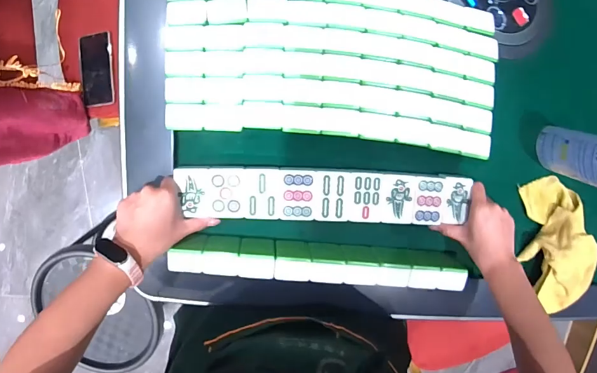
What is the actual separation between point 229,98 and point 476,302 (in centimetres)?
46.2

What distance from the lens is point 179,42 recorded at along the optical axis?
39.4 centimetres

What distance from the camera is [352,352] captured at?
15.44 inches

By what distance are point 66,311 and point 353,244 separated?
36.0cm

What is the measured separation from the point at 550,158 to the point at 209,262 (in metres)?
0.499

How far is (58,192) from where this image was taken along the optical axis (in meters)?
1.215

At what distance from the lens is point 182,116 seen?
410mm

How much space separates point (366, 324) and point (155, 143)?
37.2 centimetres

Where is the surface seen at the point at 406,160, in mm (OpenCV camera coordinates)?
(139, -36, 486)

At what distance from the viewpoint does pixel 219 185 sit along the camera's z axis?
1.500 ft

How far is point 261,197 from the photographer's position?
46.2cm

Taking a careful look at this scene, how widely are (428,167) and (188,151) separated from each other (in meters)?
0.306

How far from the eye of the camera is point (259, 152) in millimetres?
477

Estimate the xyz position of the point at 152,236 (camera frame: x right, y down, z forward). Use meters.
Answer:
(-0.160, 0.054, 0.407)

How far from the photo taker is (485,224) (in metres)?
0.448

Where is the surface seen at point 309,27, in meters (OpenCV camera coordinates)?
(0.020, -0.173, 0.404)

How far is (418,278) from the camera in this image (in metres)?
0.466

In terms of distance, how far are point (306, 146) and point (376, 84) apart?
0.381 ft
